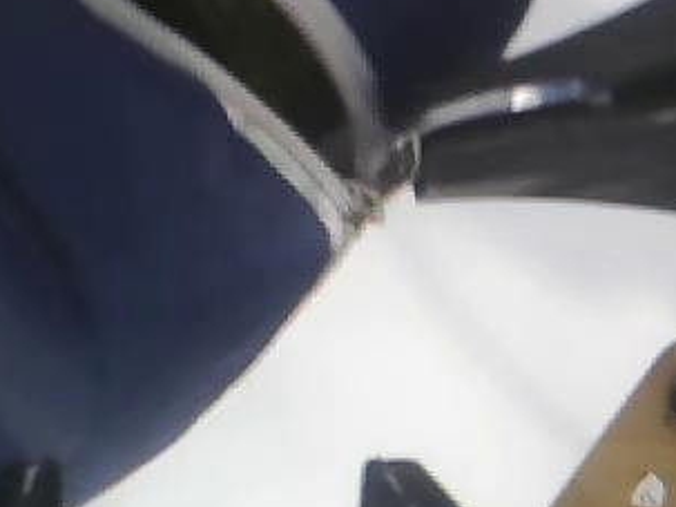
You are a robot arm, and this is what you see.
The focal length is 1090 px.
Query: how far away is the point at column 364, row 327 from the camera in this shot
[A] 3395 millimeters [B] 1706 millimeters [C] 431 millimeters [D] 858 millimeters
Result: [C] 431 millimeters
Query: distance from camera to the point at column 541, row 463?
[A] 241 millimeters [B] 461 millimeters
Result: [B] 461 millimeters
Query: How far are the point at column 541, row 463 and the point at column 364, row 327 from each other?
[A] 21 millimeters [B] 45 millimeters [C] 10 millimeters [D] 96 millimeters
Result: [D] 96 millimeters
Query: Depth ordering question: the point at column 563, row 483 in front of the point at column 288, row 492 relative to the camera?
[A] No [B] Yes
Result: [A] No
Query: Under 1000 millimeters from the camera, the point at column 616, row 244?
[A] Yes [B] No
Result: [A] Yes
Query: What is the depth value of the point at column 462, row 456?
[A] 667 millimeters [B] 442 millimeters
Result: [B] 442 millimeters
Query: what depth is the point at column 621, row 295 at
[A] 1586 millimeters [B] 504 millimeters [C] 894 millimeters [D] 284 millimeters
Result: [B] 504 millimeters
